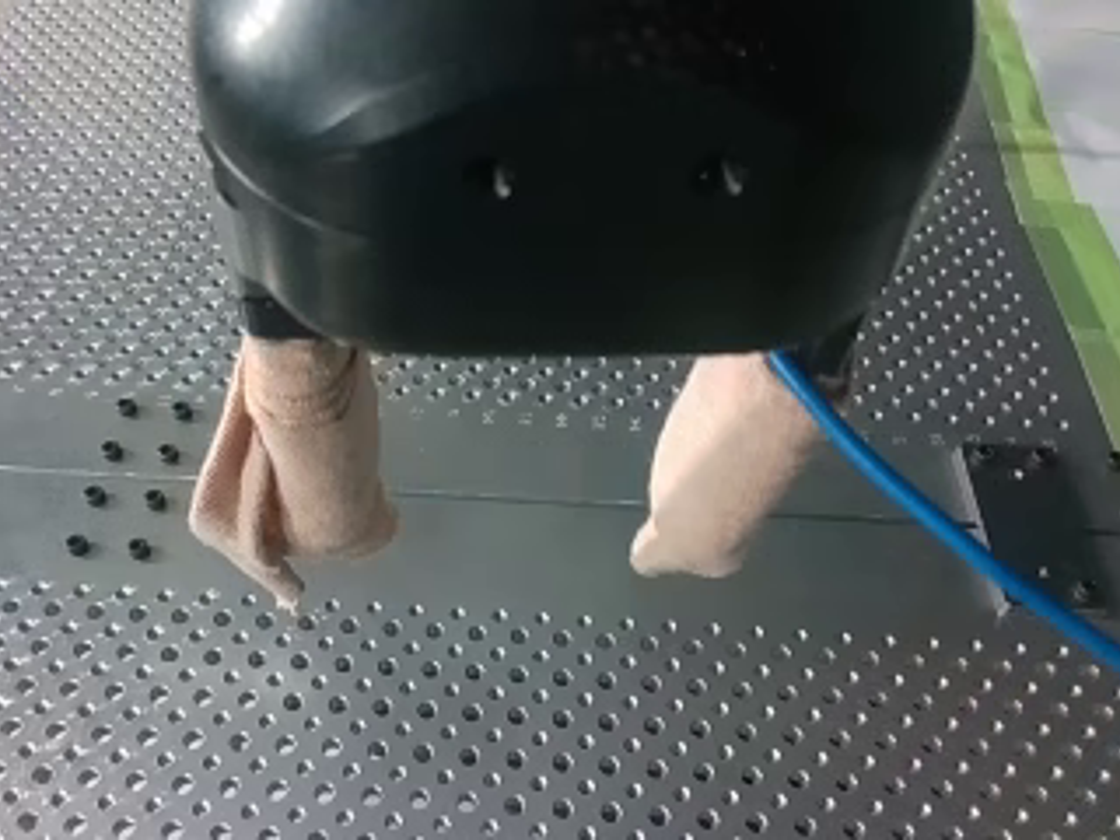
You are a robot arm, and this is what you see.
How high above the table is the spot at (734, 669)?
0.000 m
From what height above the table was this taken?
0.439 m
